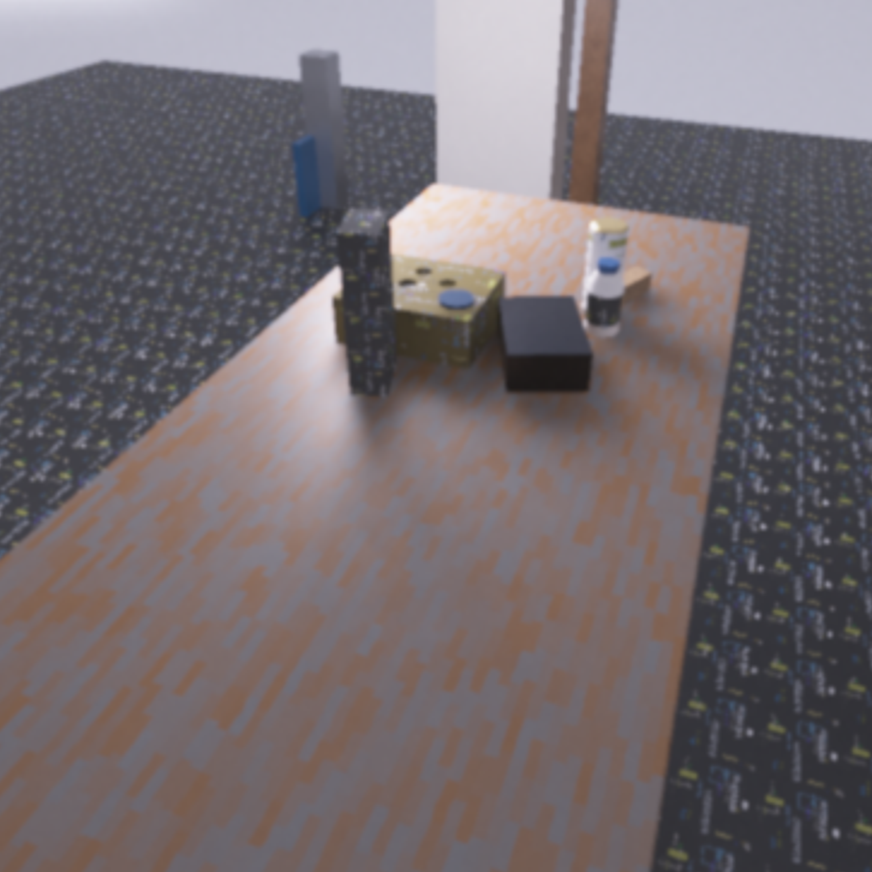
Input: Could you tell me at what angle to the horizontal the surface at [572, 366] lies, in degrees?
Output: 88 deg
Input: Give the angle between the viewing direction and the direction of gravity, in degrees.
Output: 53 deg
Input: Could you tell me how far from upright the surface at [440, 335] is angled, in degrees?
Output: 0 deg
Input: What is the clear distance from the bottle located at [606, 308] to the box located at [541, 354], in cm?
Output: 2 centimetres
